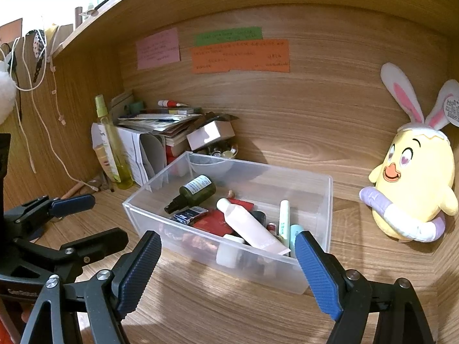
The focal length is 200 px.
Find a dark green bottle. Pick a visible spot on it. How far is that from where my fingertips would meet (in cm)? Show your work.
Where the fingertips would meet: at (228, 237), depth ~ 12.9 cm
Dark green bottle: at (200, 188), depth ~ 33.0 cm
Forward = object depth - fingertip depth = 33.0 - 12.9 = 20.1 cm
Right of the fingertips ~ -4.4 cm
Down from the fingertips ~ -2.6 cm
Straight-line distance = sqrt(forward**2 + right**2 + down**2) = sqrt(20.1**2 + (-4.4)**2 + (-2.6)**2) = 20.7 cm
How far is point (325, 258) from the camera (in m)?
0.083
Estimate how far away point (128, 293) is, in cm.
6.7
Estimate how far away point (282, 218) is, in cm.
29.2
